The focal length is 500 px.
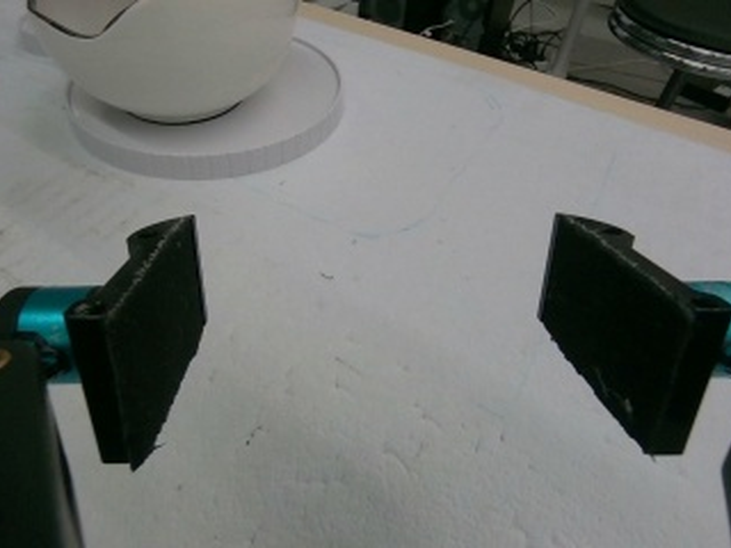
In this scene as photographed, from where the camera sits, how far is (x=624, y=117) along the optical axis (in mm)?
347

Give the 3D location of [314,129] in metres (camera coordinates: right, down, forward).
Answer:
(-0.030, -0.083, 0.281)

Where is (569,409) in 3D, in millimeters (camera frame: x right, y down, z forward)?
(74, 50, 186)

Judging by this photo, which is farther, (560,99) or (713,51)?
(713,51)

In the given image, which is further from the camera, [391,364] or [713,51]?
[713,51]

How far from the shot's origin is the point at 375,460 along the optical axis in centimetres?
16.6

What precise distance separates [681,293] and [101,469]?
0.165 m

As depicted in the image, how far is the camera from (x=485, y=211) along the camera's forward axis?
10.21 inches

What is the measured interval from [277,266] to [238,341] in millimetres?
43

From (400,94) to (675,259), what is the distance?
0.190 meters

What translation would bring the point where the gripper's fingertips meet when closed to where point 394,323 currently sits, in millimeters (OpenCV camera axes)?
(10, 14, 93)

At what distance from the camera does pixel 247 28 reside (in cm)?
22.2

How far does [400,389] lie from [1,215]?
20.6cm

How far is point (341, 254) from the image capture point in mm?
229

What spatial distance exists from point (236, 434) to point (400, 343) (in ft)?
0.235

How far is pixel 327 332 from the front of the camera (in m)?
0.200

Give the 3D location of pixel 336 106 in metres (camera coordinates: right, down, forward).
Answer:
(-0.018, -0.102, 0.300)

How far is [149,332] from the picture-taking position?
0.083m

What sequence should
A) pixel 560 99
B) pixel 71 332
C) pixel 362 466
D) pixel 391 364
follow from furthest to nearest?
pixel 560 99 > pixel 391 364 > pixel 362 466 > pixel 71 332

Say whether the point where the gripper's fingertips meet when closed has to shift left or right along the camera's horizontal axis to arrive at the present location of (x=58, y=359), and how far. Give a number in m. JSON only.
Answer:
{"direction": "left", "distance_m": 0.050}

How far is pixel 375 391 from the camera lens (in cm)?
18.3

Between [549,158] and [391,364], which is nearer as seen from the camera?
[391,364]

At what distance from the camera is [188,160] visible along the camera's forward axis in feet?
0.824

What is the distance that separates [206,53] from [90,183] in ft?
0.304

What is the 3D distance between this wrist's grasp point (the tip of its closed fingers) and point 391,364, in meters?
0.085

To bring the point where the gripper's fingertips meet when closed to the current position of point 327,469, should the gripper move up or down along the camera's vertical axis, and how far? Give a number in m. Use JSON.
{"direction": "down", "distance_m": 0.058}

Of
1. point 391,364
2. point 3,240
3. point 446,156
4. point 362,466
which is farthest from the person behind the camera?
point 446,156
